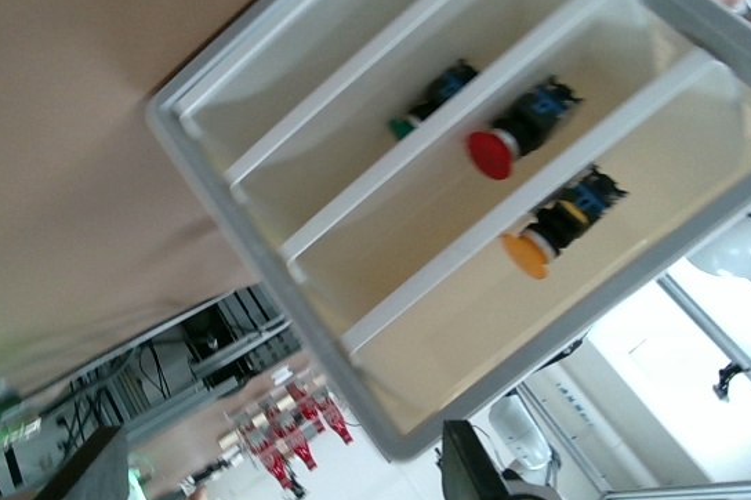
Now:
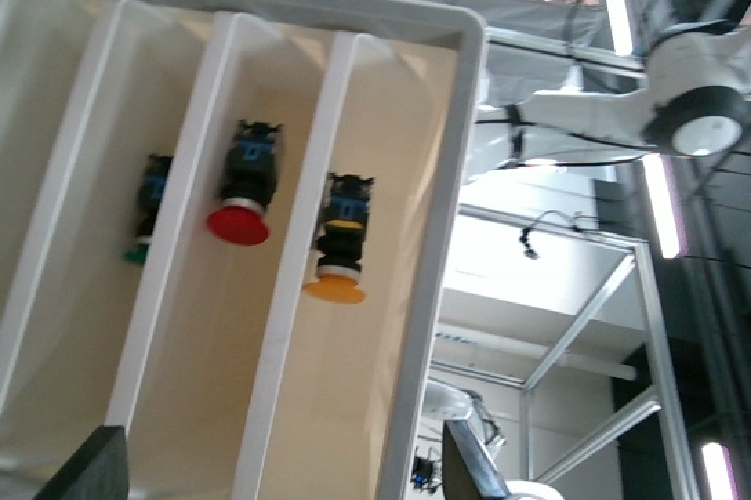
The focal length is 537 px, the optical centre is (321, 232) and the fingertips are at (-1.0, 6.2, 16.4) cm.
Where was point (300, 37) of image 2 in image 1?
[659, 34]
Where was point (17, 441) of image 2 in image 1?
[252, 190]
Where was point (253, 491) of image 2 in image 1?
[364, 338]
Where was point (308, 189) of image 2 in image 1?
[563, 164]
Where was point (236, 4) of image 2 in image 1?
out of view
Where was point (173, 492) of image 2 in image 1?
[320, 295]
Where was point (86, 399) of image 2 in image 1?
[301, 200]
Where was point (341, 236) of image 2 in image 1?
[562, 219]
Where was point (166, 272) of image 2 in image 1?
[414, 153]
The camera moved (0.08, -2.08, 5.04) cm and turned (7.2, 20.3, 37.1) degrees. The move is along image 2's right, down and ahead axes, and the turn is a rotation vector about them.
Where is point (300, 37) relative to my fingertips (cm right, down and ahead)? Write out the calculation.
Same point in image 1: (659, 34)
Lens distortion: small
With the camera's turn undone = (659, 34) rotated by (-7.2, -20.3, -37.1) degrees = (301, 35)
Parallax in y = 35 - 37 = -2 px, too small to triangulate
Depth ≈ 29.7 cm
Right of the camera = (x - centre x) · depth / focal length = (300 - 321) · 29.7 / 537 = -1.2 cm
Down from the camera = (y - centre y) · depth / focal length = (37 - 232) · 29.7 / 537 = -10.8 cm
From the fingertips = (right, down, depth) - fingertips = (-1.2, -10.8, 29.7) - (-1.0, 6.2, 16.4) = (-0.2, -17.0, 13.3) cm
Between the fingers? no
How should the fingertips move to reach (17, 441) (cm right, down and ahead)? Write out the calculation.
Same point in image 1: (252, 190)
Lens distortion: small
With the camera's turn undone = (252, 190) rotated by (-7.2, -20.3, -37.1) degrees = (63, 374)
Parallax in y = 374 - 441 = -67 px
Pixels from centre = 374 - 232 = 142 px
Depth = (focal length · move down - pixels from centre · move ahead) / parallax = (537 · (-2.08) - 142 · 5.04) / (-67) = (-1116.96 - 715.68) / (-67) = -1832.64 / (-67) = 27.4 cm
Right of the camera ≈ -15.7 cm
Down from the camera ≈ 10.8 cm
From the fingertips = (right, down, depth) - fingertips = (-15.7, 10.8, 27.4) - (-1.0, 6.2, 16.4) = (-14.7, 4.6, 11.0) cm
Between the fingers? no
